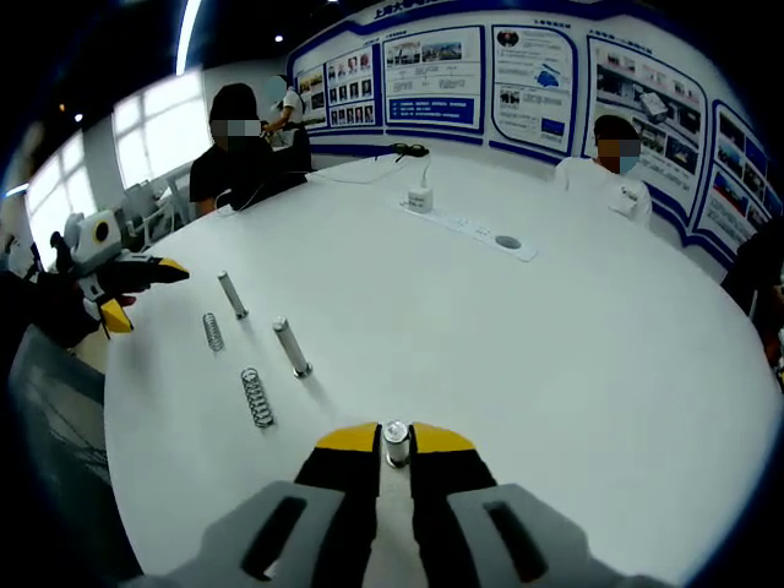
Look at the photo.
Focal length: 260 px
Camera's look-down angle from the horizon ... 40°
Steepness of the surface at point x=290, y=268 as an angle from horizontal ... 0°
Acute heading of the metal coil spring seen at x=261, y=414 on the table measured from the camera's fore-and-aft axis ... 33°
